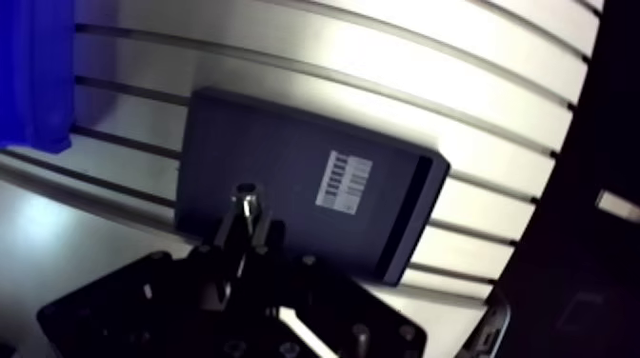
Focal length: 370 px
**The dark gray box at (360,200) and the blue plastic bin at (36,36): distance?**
31.2cm

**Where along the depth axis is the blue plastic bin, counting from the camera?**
21.0cm

